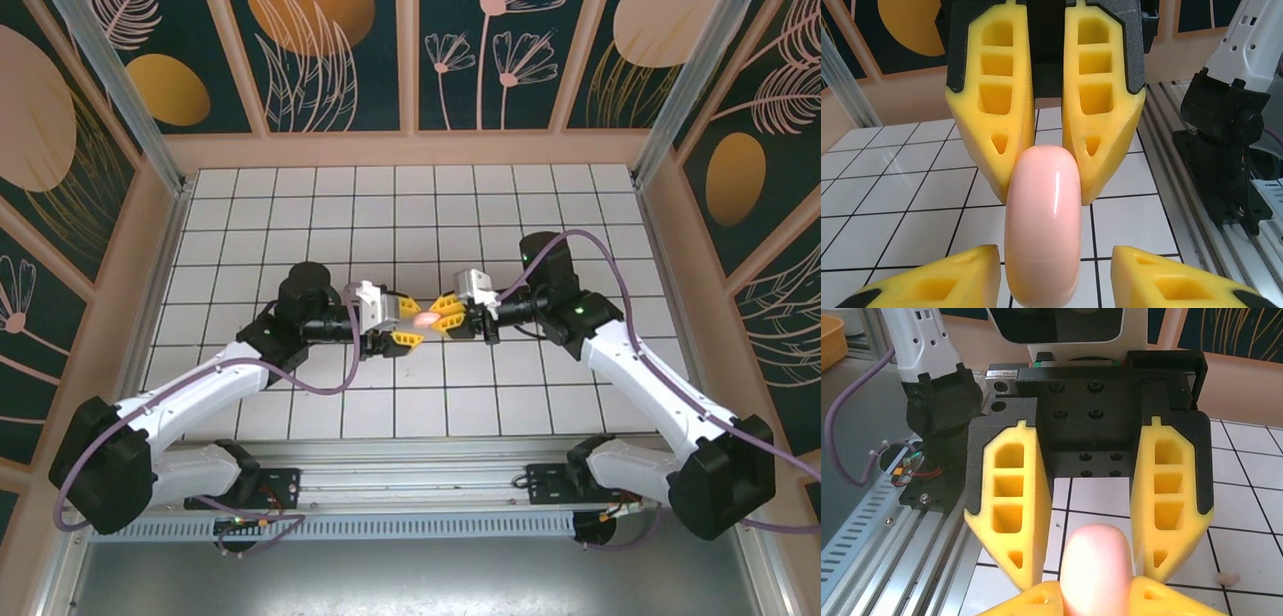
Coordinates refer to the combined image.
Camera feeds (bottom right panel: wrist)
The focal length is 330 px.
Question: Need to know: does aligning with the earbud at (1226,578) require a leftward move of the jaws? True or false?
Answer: false

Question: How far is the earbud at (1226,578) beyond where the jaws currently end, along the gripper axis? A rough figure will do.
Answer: Something like 236 mm.

